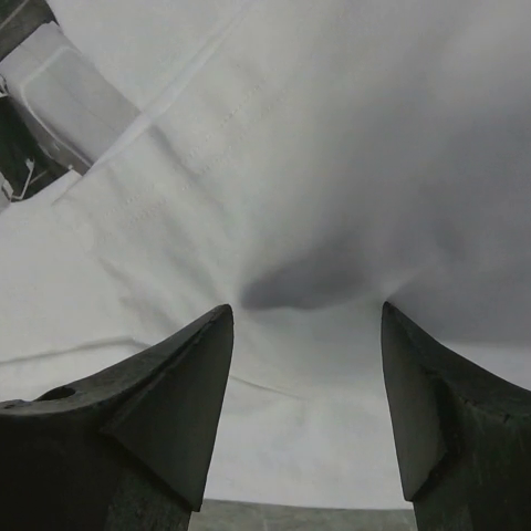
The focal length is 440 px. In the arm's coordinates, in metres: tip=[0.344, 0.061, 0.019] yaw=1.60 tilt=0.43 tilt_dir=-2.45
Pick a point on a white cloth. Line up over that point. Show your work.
White cloth: pixel (453, 159)
Where the gripper would land: (312, 303)
Offset right in the picture ≈ 0.040 m
Offset up in the picture ≈ 0.056 m
Picture right, in the arm's axes = (cos(yaw), sin(yaw)) = (cos(1.60), sin(1.60)) = (-0.029, 1.000)
Picture up, in the arm's axes = (-sin(yaw), cos(yaw)) = (-1.000, -0.029)
Move = offset right × picture right + offset up × picture up = 0.040 × (-0.029, 1.000) + 0.056 × (-1.000, -0.029) = (-0.057, 0.038) m
Target = tip + move = (0.344, 0.061) + (-0.057, 0.038) = (0.287, 0.099) m
Distance to move = √((-0.057)² + 0.038²) = 0.069 m
Lined up to begin with (within 0.02 m)? 0.069 ≥ 0.02, so no
